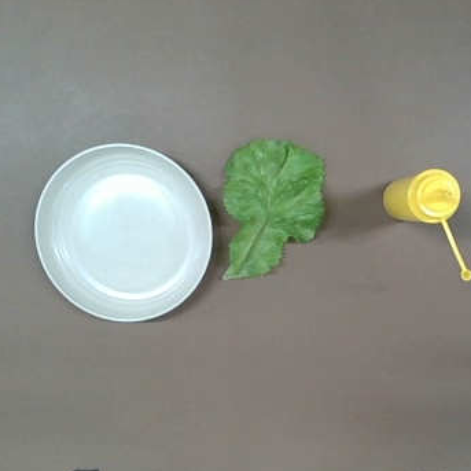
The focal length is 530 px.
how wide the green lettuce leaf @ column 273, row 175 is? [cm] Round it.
~11 cm.
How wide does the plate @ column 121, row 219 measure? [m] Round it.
~0.20 m.
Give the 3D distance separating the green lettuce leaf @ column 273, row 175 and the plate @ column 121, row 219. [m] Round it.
~0.18 m.
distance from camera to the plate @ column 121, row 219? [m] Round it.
~0.61 m.
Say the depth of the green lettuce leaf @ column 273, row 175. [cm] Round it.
~59 cm.
